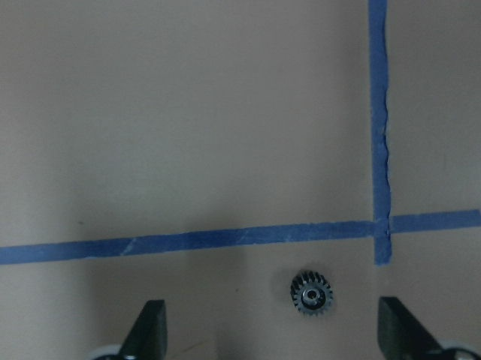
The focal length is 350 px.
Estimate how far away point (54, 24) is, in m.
0.179
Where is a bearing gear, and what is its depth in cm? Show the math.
Pixel: (311, 292)
Edges: (308, 272), (314, 314)
Size in pixels = √((314 - 308)² + (314 - 272)²) = 42 px
Real size ≈ 2.5 cm
Distance from the camera = focal length × real size / size in pixels = 350 × 2.5 / 42 = 20.8 cm
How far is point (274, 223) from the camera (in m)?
0.195
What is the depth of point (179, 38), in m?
0.183
